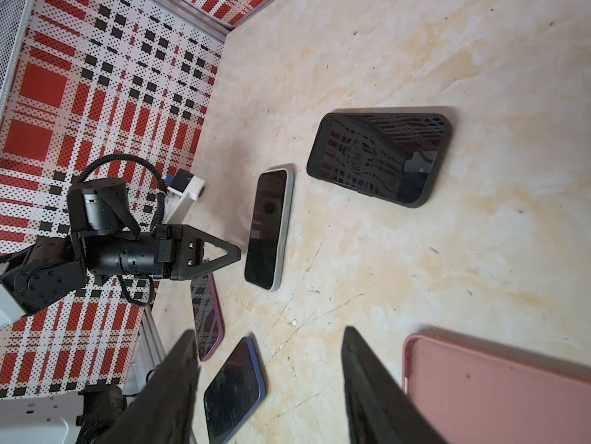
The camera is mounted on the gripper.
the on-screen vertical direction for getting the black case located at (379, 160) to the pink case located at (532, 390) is down
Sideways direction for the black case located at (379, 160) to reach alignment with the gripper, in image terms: left.
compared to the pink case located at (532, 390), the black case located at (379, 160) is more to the left in this shot.
